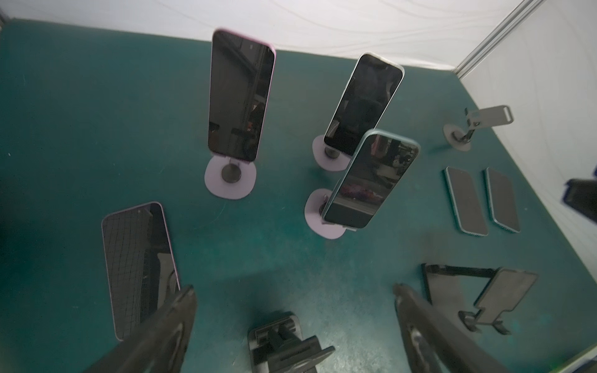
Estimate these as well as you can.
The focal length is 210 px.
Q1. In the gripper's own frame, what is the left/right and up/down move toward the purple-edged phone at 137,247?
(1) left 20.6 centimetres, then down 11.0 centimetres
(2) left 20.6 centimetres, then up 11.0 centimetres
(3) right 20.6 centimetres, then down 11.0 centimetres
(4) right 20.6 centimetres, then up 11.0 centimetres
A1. 1

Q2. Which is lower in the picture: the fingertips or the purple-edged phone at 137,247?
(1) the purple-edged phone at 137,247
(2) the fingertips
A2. 2

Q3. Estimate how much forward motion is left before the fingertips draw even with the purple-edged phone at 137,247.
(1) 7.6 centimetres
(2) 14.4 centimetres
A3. 2

